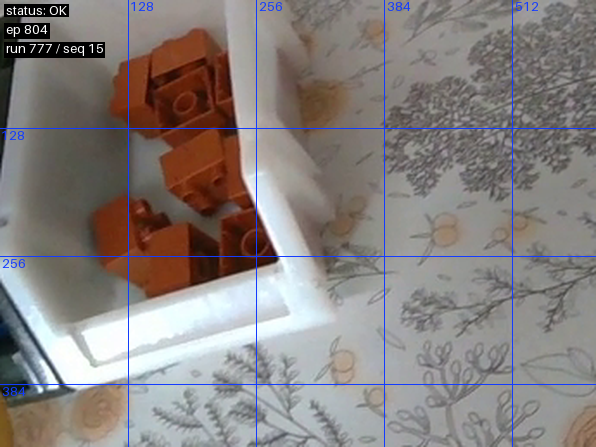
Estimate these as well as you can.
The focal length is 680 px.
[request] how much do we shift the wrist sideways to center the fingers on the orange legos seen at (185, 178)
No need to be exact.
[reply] 3 in left
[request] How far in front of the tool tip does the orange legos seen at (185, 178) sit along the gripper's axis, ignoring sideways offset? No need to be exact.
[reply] 8 in
